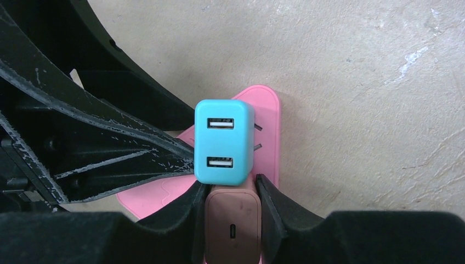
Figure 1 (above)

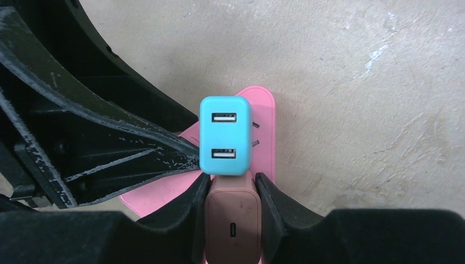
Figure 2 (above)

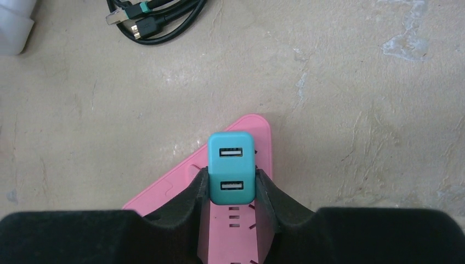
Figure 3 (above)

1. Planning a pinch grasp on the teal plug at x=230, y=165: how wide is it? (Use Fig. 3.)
2.6 centimeters
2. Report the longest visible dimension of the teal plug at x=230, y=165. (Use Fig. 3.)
4.0 centimeters
